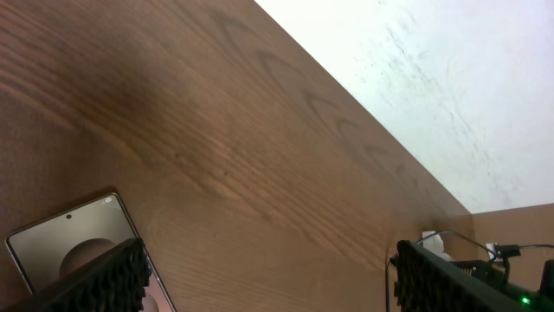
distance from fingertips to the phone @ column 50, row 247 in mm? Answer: 213 millimetres
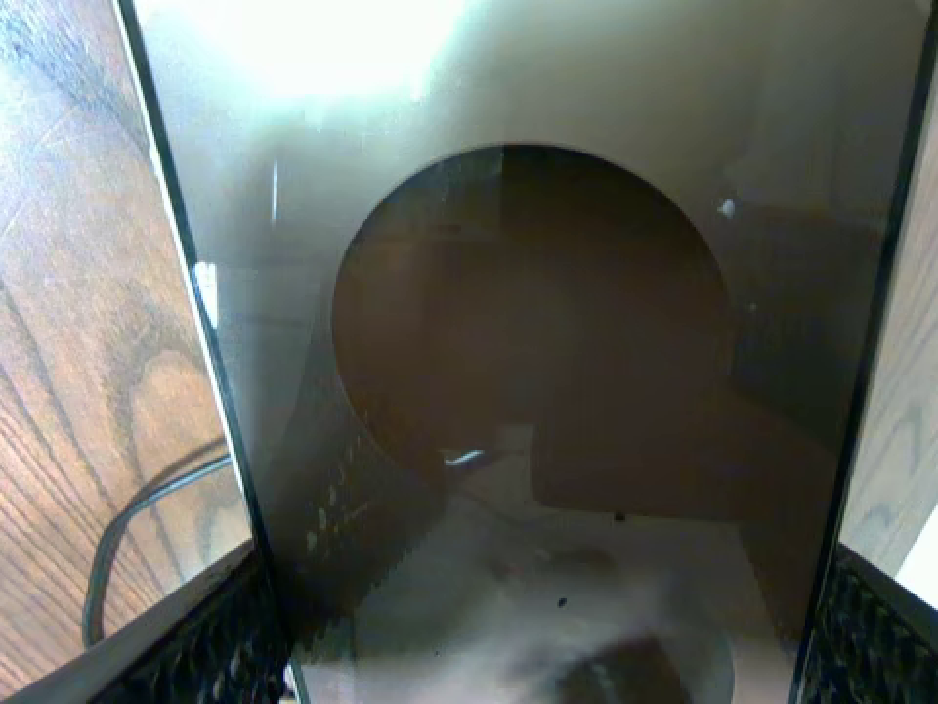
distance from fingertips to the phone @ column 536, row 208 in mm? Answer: 55 millimetres
